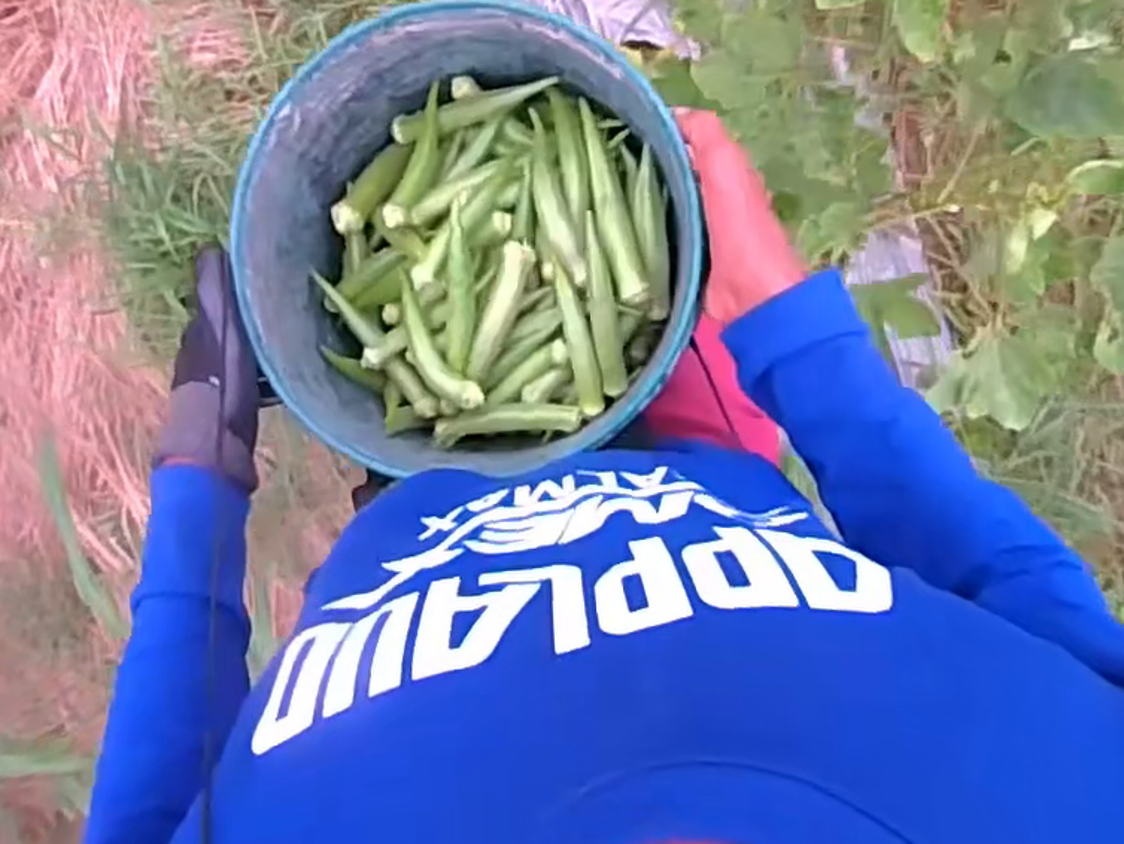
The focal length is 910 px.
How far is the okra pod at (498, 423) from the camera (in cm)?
64.6
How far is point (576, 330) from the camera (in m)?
0.61
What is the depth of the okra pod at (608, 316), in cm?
61.2
